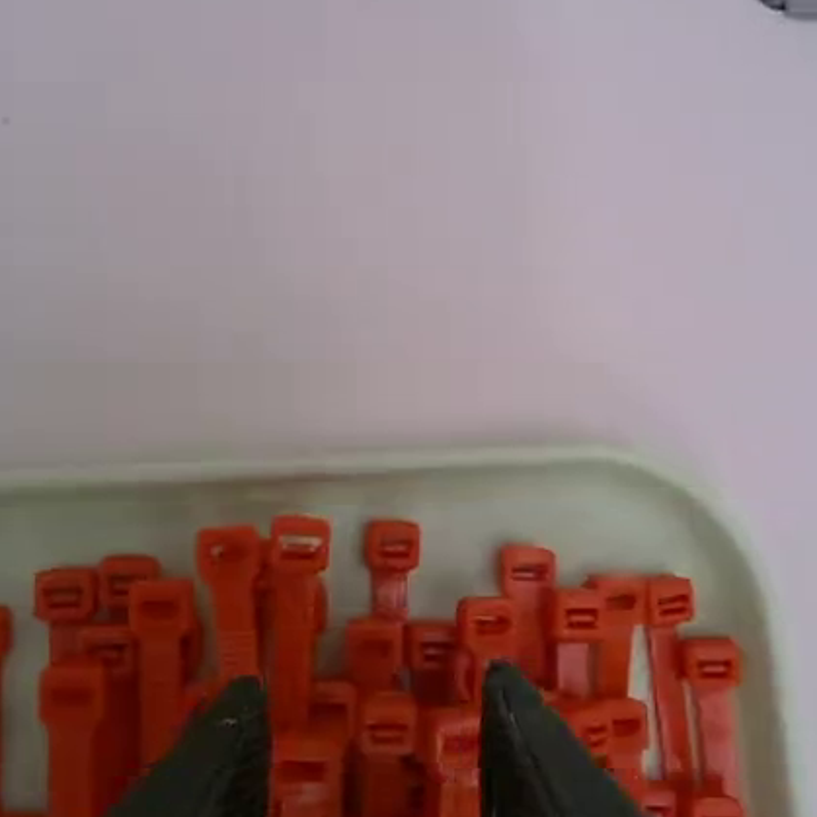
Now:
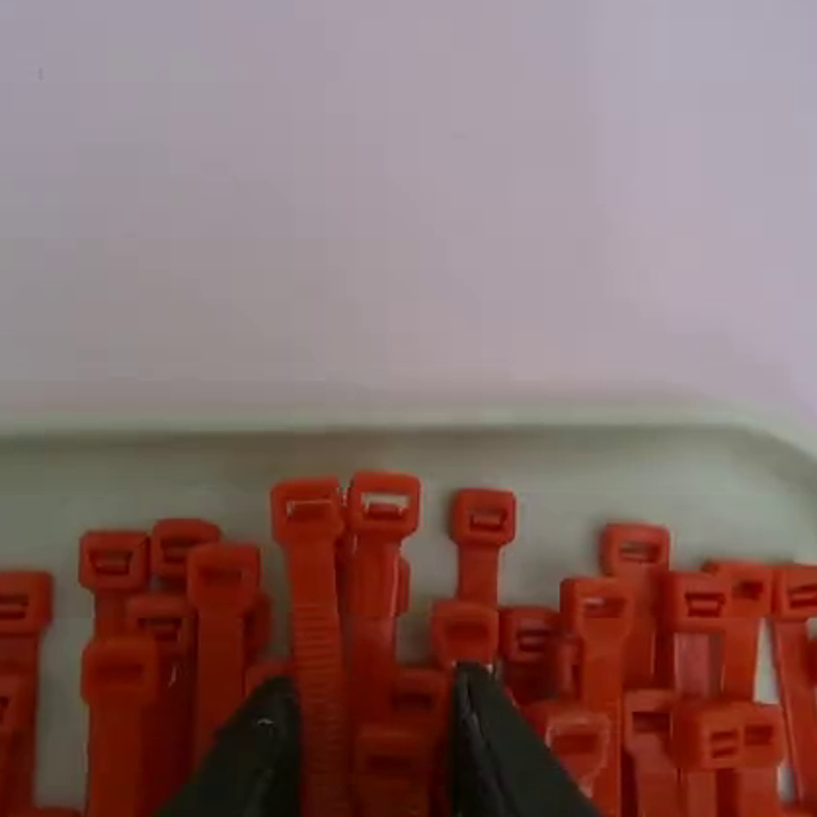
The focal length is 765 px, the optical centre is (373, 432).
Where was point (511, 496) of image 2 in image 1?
[416, 527]
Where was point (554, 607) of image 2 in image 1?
[453, 623]
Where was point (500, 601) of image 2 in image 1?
[407, 618]
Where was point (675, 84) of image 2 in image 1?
[570, 140]
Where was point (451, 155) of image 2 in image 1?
[365, 212]
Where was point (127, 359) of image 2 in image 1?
[72, 411]
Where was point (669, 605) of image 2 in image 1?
[552, 619]
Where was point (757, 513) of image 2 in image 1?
[634, 533]
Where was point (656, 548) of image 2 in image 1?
[543, 568]
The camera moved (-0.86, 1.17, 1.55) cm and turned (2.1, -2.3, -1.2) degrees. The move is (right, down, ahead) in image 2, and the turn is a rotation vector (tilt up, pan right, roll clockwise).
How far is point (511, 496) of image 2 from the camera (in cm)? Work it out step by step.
Match in image 1: (416, 527)
Lens distortion: small
Corrected for the turn = (416, 527) rotated by (-2.1, 2.3, 1.2) degrees = (445, 557)
Parallax in x = 445 - 511 = -66 px
Pixels from centre = 445 - 373 = 72 px
Depth = (focal length × move right - pixels from centre × move ahead) / parallax = (765 × (-0.86) - 72 × 1.55) / (-66) = (-657.9 - 111.6) / (-66) = -769.5 / (-66) = 11.7 cm
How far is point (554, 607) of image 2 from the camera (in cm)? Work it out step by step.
Match in image 1: (453, 623)
Lens distortion: small
Corrected for the turn = (453, 623) rotated by (-2.1, 2.3, 1.2) degrees = (481, 656)
Parallax in x = 481 - 554 = -73 px
Pixels from centre = 481 - 373 = 108 px
Depth = (focal length × move right - pixels from centre × move ahead) / parallax = (765 × (-0.86) - 108 × 1.55) / (-73) = (-657.9 - 167.4) / (-73) = -825.3 / (-73) = 11.3 cm
